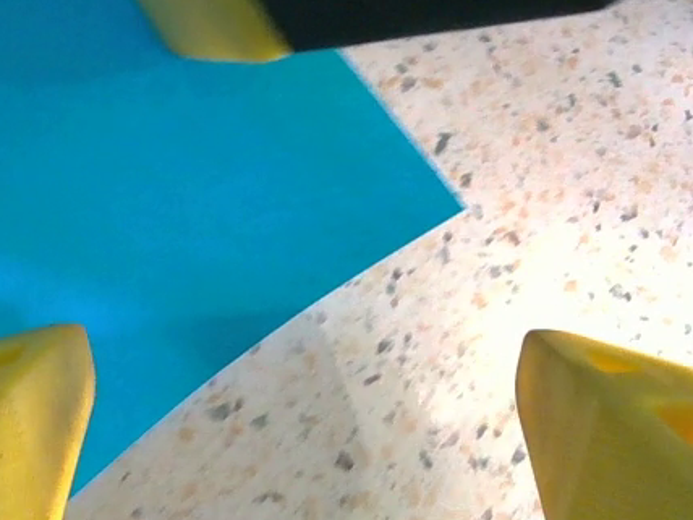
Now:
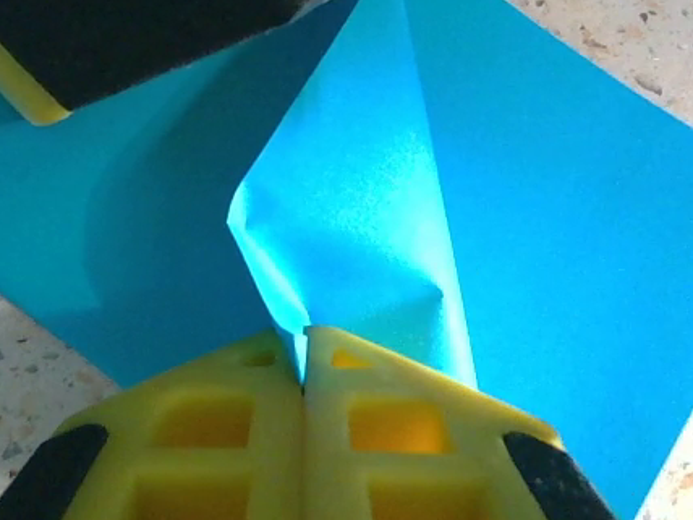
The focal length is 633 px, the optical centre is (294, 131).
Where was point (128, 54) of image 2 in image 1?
moved
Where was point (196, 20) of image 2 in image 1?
moved
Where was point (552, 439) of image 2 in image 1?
on the gripper
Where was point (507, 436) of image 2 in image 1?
on the gripper
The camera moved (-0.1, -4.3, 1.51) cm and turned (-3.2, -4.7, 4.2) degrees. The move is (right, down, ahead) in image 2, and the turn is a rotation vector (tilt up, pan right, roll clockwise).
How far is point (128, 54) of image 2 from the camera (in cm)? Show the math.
Same point in image 1: it moved, so can't triangulate
Depth by eye ≈ 6.7 cm
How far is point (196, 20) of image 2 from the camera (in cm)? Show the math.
Same point in image 1: it moved, so can't triangulate
Depth by eye ≈ 6.1 cm
